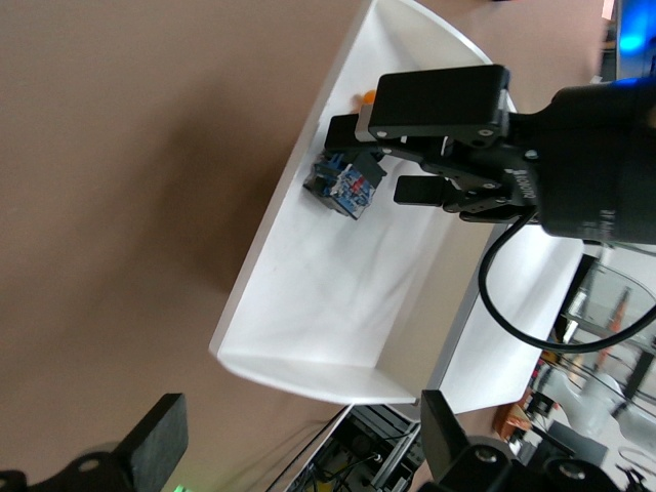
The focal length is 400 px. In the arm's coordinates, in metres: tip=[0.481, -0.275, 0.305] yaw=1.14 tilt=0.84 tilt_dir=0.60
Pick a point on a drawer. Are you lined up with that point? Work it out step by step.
Drawer: pixel (308, 338)
Where the gripper would land if lowered vertically: (84, 209)
Gap right in the picture ≈ 0.097 m
Gap up in the picture ≈ -0.094 m
Picture right, in the arm's axes = (cos(yaw), sin(yaw)) = (cos(1.14), sin(1.14)) = (0.418, 0.909)
Picture up, in the arm's axes = (-sin(yaw), cos(yaw)) = (-0.909, 0.418)
Move = gap right × picture right + gap up × picture up = 0.097 × (0.418, 0.909) + (-0.094) × (-0.909, 0.418) = (0.126, 0.049) m
Goal = tip + move = (0.481, -0.275) + (0.126, 0.049) = (0.607, -0.226) m
Distance to move = √(0.126² + 0.049²) = 0.135 m
Lined up (within 0.02 m)? 0.135 ≥ 0.02, so no
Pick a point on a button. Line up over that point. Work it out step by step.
Button: pixel (342, 185)
Where the gripper would land if lowered vertically: (84, 209)
Gap right in the picture ≈ 0.122 m
Gap up in the picture ≈ 0.042 m
Picture right, in the arm's axes = (cos(yaw), sin(yaw)) = (cos(1.14), sin(1.14)) = (0.418, 0.909)
Picture up, in the arm's axes = (-sin(yaw), cos(yaw)) = (-0.909, 0.418)
Move = gap right × picture right + gap up × picture up = 0.122 × (0.418, 0.909) + 0.042 × (-0.909, 0.418) = (0.013, 0.128) m
Goal = tip + move = (0.481, -0.275) + (0.013, 0.128) = (0.494, -0.147) m
Distance to move = √(0.013² + 0.128²) = 0.129 m
Already lined up (within 0.02 m)? 0.129 ≥ 0.02, so no
